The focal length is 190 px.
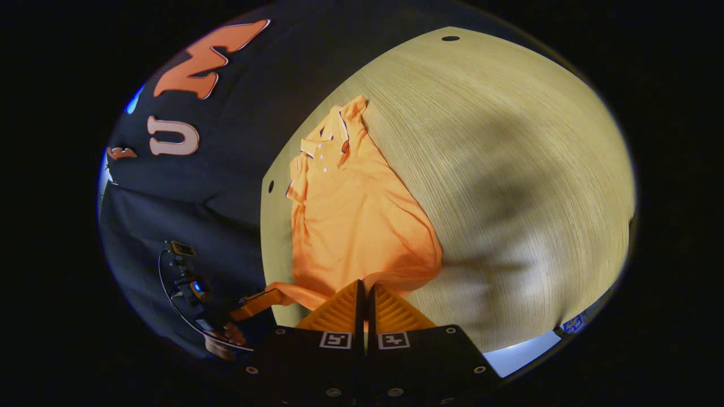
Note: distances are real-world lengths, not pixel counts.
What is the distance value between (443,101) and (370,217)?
0.23 metres

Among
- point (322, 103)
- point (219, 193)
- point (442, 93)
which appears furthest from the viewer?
point (219, 193)

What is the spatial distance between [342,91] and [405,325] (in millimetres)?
594

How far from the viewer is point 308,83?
0.42 meters

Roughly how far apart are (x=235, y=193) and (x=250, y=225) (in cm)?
30.4

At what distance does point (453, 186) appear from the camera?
0.603 feet

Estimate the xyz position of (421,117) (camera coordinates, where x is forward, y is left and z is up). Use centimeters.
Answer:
(23.0, -8.8, 15.5)

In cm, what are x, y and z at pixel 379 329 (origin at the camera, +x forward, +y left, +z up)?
(7.7, -0.9, -7.5)

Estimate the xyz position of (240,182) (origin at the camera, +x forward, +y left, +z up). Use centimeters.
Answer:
(72.2, 59.3, 14.1)

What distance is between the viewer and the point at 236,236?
2.999 feet

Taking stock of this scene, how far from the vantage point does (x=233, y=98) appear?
0.35 m

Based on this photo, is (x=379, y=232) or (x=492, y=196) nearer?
(x=492, y=196)

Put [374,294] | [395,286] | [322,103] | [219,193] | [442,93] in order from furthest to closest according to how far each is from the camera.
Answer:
[219,193] → [322,103] → [442,93] → [395,286] → [374,294]

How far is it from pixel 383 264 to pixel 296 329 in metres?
0.17

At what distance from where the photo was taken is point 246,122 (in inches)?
18.73

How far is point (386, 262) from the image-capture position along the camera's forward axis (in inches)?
8.48

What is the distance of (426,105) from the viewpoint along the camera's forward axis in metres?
0.23

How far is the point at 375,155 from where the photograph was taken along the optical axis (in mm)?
271

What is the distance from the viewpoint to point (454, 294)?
0.507ft

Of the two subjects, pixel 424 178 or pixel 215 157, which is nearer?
pixel 424 178

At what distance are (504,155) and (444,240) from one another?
13.0cm

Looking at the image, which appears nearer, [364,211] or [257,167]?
[364,211]

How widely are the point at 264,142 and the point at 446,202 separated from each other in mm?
708
